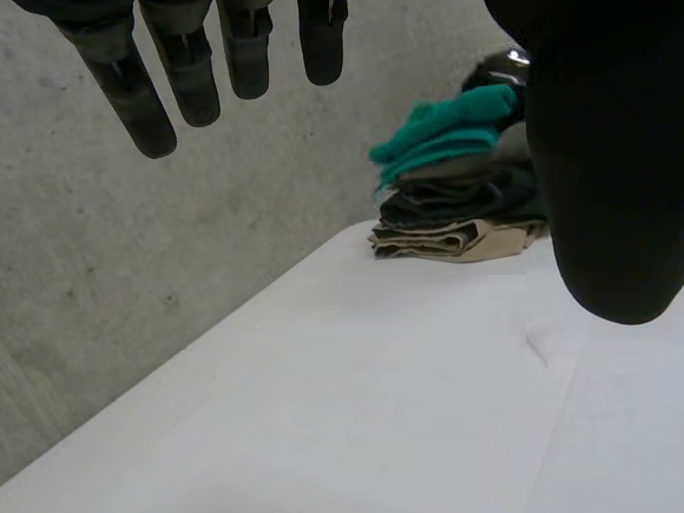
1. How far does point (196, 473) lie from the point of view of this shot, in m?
0.395 m
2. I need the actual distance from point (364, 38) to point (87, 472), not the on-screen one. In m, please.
1.028 m
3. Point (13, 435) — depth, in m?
0.529 m
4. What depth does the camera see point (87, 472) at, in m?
0.467 m
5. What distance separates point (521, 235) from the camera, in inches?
22.3 in
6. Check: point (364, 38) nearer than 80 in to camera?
Yep
